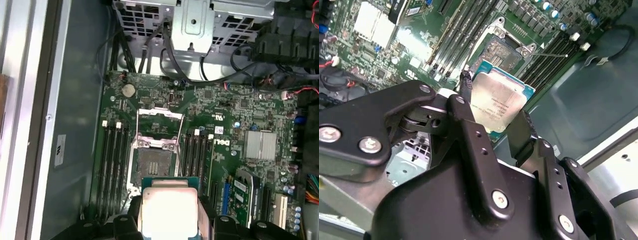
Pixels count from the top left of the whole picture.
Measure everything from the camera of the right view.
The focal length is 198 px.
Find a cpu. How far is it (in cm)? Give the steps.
Pixel: (498, 102)
Opposite edges: (472, 87), (517, 113)
Span in the image = √((517 − 472)² + (113 − 87)²) = 52 px
Real span ≈ 4.2 cm
Depth = focal length × real span ÷ span in the image = 198 × 4.2 ÷ 52 = 16.0 cm
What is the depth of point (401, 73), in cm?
29.5
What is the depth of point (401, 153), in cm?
27.3
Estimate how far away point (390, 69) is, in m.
0.293
